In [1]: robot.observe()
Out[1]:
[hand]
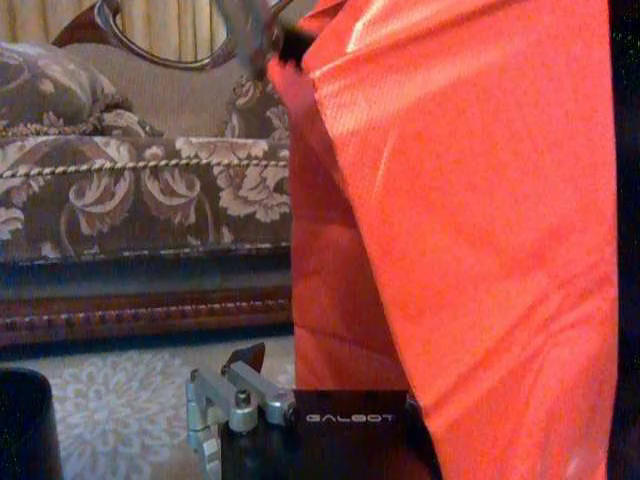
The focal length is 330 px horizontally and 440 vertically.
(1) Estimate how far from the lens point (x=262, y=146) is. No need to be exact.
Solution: 88 cm.
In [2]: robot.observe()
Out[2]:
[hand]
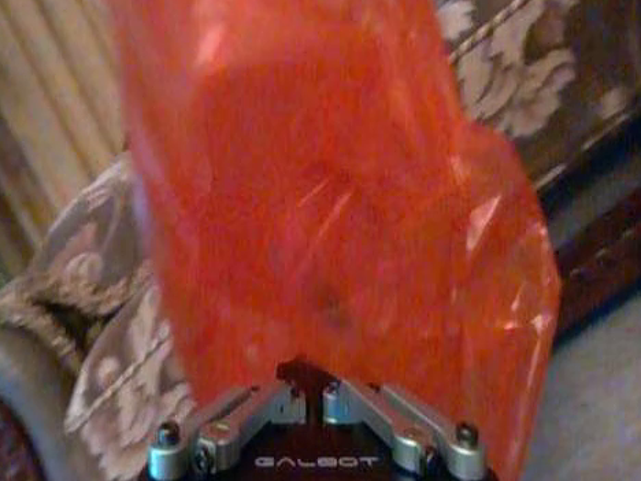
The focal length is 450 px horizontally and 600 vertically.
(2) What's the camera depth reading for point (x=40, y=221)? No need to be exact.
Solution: 221 cm.
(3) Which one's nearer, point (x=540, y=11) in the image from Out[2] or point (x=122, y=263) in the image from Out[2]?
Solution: Point (x=540, y=11) in the image from Out[2].
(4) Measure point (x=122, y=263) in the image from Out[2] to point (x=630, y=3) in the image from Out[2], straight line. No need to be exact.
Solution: 78 cm.
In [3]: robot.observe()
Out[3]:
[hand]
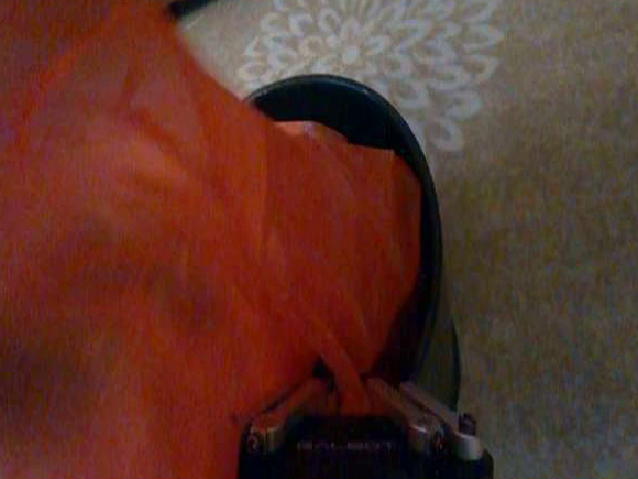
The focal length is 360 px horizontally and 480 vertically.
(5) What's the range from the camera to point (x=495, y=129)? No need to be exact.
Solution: 47 cm.
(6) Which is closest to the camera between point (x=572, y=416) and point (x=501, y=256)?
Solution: Point (x=572, y=416).
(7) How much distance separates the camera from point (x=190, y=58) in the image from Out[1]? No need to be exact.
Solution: 214 cm.
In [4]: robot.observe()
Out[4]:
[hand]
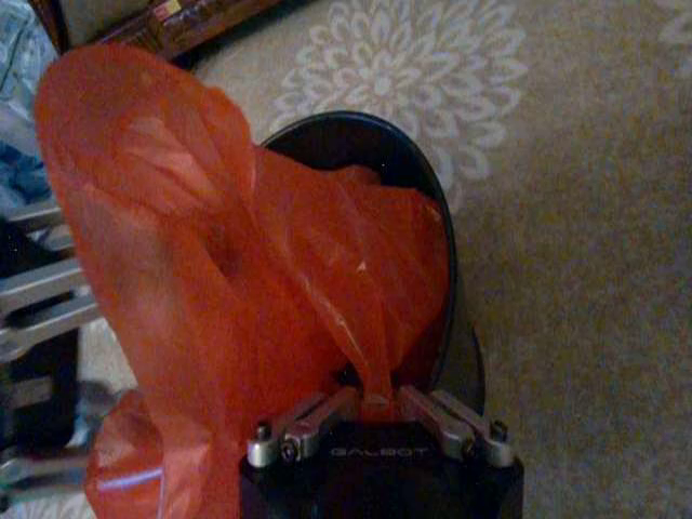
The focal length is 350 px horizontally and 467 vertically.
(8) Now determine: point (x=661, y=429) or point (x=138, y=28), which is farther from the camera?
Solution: Point (x=138, y=28).
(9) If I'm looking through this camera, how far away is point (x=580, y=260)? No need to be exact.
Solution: 41 cm.
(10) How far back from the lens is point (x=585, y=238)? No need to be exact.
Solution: 42 cm.
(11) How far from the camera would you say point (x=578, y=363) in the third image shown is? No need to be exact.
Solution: 36 cm.
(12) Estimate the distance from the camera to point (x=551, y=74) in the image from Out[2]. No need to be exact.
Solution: 57 cm.
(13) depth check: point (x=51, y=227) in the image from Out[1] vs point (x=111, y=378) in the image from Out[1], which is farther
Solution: Point (x=111, y=378) in the image from Out[1].
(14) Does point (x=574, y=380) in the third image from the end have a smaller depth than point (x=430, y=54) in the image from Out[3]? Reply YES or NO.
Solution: NO.
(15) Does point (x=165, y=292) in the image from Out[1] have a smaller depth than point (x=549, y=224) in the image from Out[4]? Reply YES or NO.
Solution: NO.
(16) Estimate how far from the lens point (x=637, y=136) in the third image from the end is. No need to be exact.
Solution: 67 cm.
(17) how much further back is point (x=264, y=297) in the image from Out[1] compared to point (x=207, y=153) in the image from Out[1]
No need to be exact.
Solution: 16 cm.
